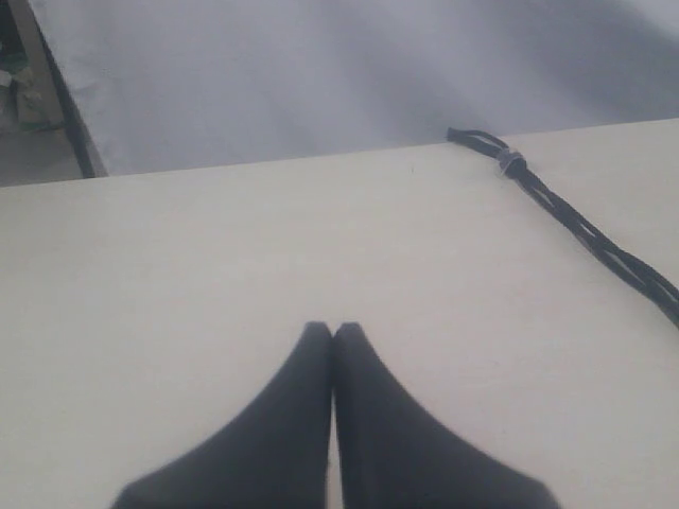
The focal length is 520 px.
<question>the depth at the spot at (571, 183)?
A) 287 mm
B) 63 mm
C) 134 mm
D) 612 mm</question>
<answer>D</answer>
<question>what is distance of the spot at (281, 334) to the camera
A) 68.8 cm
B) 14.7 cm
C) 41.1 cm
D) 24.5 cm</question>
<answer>C</answer>
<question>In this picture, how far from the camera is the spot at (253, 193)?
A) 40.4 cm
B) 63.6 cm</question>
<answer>B</answer>
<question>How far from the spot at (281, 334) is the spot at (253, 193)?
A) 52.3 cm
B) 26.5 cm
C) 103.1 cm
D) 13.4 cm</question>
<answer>B</answer>
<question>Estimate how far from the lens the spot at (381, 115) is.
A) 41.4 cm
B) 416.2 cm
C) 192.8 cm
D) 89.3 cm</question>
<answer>D</answer>
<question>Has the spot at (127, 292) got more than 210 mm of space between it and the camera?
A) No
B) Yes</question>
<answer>B</answer>
